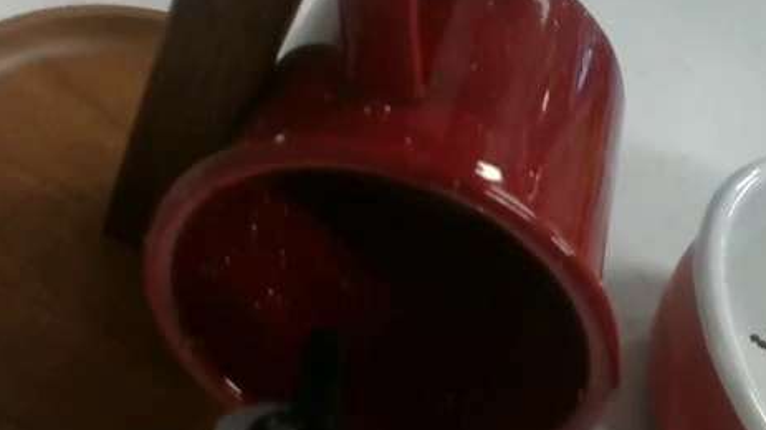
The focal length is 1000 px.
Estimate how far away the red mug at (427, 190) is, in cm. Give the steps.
True span: about 8.4 cm
Edge pixels: (266, 89), (610, 304)
Span in pixels = sqrt((610 - 266)^2 + (304 - 89)^2) = 406 px
Distance from the camera = focal length * true span / span in pixels = 1000 * 8.4 / 406 = 20.7 cm
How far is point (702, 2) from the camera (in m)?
0.498
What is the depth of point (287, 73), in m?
0.213
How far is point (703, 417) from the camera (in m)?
0.289
